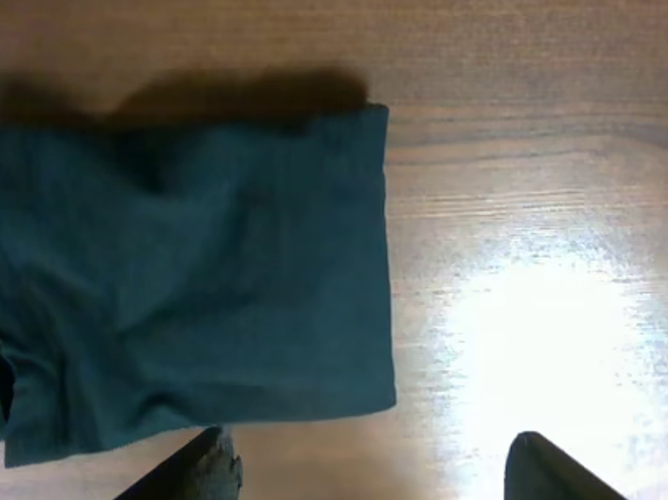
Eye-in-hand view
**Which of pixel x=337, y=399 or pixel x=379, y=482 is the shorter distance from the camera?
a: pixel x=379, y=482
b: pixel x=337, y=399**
b: pixel x=337, y=399

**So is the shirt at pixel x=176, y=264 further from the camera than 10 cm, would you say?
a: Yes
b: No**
a: Yes

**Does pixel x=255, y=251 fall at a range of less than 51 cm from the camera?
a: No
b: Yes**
b: Yes

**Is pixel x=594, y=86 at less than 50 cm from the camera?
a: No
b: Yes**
b: Yes

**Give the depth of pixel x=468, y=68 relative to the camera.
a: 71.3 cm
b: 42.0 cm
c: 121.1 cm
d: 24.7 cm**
d: 24.7 cm

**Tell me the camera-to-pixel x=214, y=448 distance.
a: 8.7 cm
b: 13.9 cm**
a: 8.7 cm

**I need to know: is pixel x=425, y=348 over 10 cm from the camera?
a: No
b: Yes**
b: Yes

